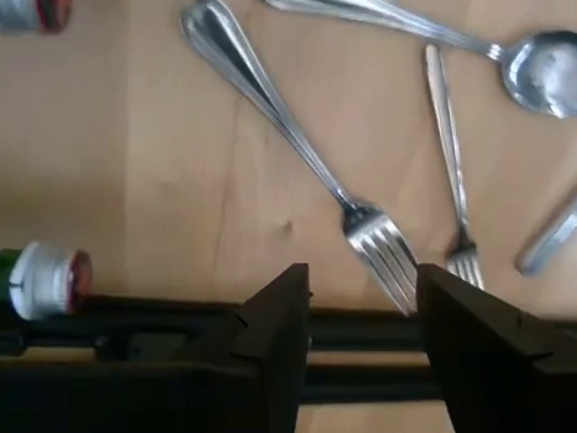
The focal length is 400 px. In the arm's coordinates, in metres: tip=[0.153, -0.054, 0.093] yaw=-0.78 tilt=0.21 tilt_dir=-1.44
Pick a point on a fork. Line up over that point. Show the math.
Fork: pixel (298, 141)
Spot straight below the gripper: (307, 156)
Error right in the image ≈ -0.006 m
Error up in the image ≈ 0.009 m
Image right, in the arm's axes = (cos(yaw), sin(yaw)) = (cos(-0.78), sin(-0.78)) = (0.711, -0.703)
Image up, in the arm's axes = (-sin(yaw), cos(yaw)) = (0.703, 0.711)
Move = error right * image right + error up * image up = -0.006 * (0.711, -0.703) + 0.009 * (0.703, 0.711) = (0.002, 0.011) m
Target = tip + move = (0.153, -0.054) + (0.002, 0.011) = (0.155, -0.043) m
Distance to move = sqrt(0.002^2 + 0.011^2) = 0.011 m
Lined up before the move (within 0.02 m)? 0.011 < 0.02, so yes
